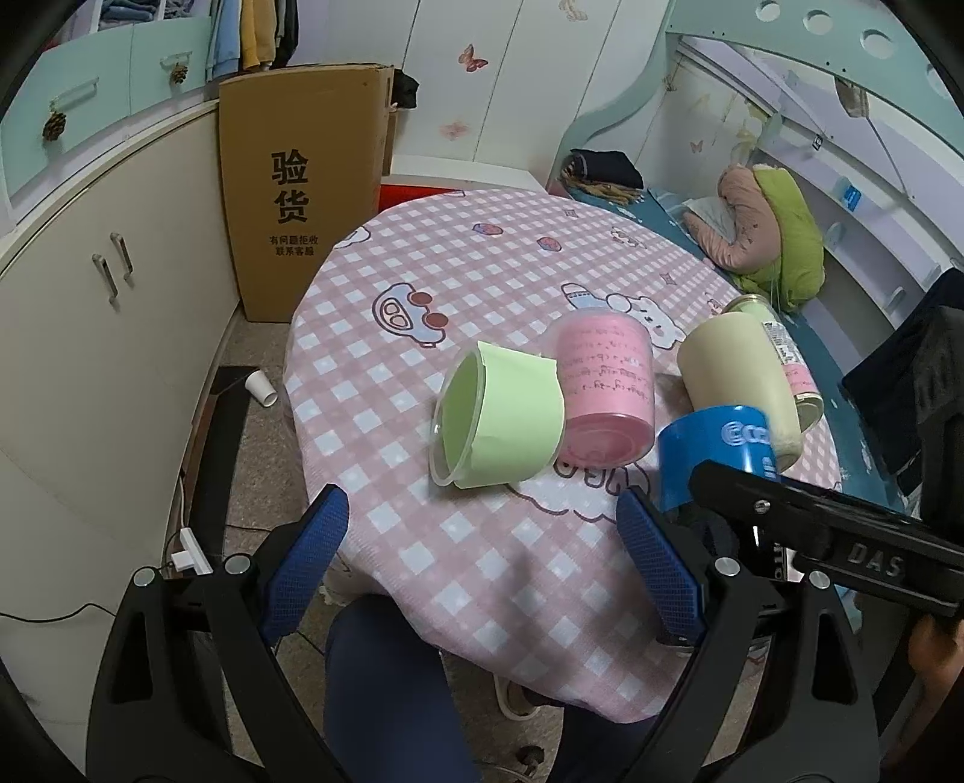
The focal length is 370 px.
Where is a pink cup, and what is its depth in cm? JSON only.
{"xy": [600, 349], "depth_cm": 18.3}
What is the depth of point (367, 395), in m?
0.20
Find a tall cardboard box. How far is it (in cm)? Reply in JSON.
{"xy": [302, 134], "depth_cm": 67.4}
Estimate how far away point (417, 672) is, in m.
0.27
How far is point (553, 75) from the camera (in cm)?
114.5
